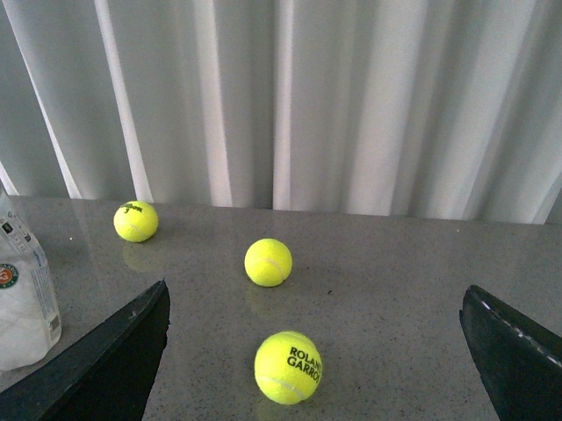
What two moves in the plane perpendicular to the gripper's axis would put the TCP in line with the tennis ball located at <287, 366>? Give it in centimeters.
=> 0.3 cm to the left; 21.3 cm down
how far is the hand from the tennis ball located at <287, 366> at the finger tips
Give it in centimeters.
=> 25.2 cm
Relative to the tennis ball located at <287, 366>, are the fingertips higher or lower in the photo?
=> higher
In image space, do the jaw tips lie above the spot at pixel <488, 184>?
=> no
